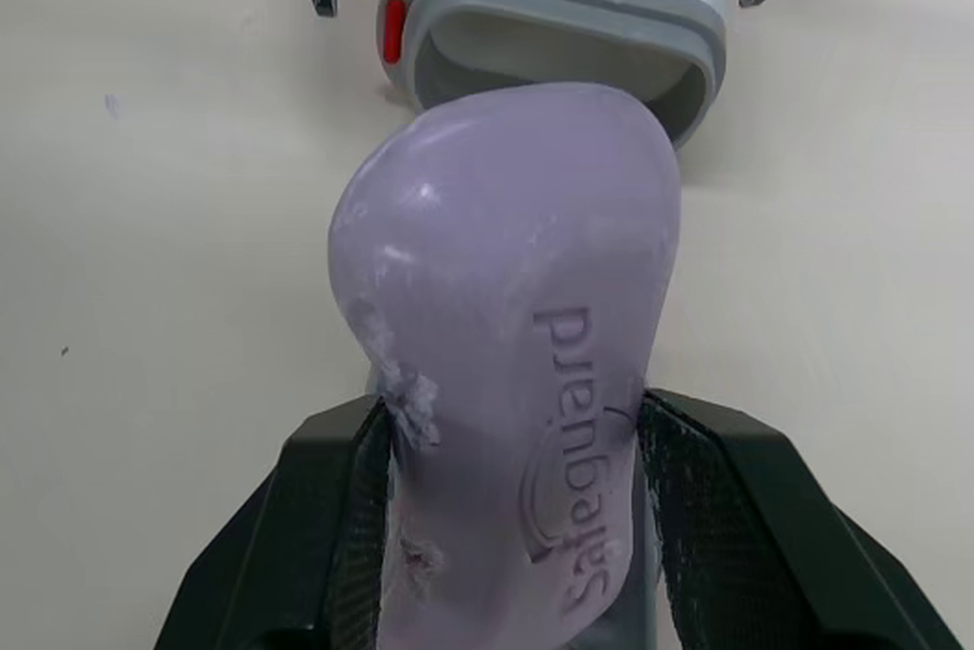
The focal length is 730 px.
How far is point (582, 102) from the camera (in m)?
0.092
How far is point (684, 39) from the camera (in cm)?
15.3
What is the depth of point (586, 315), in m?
0.087
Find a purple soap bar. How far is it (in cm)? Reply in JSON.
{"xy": [504, 239], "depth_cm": 8.2}
